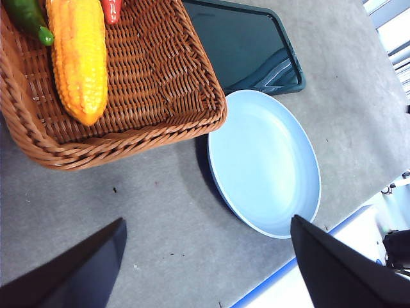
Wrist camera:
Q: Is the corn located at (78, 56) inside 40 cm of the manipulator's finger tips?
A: yes
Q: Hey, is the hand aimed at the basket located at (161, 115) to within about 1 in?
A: no
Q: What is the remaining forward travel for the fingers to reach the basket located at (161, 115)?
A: 8.3 in
